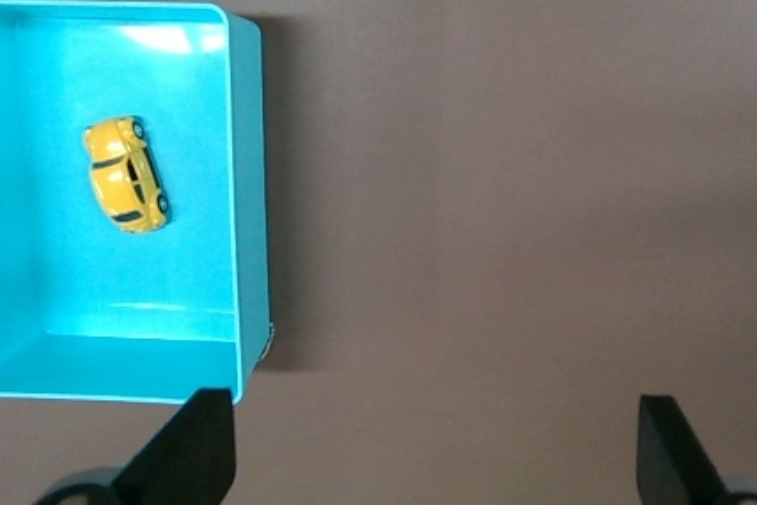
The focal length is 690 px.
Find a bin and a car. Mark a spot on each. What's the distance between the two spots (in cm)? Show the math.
Bin: pixel (247, 186), depth ≈ 56.9 cm
Car: pixel (126, 176), depth ≈ 59.4 cm
Offset across the image ≈ 11.5 cm
Depth offset = 59.4 - 56.9 = 2.5 cm
Straight-line distance = sqrt(offset across the image^2 + depth offset^2) = sqrt(11.5^2 + 2.5^2) = 11.8 cm
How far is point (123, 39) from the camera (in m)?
0.609
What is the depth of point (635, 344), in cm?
65.0
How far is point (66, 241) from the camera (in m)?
0.643
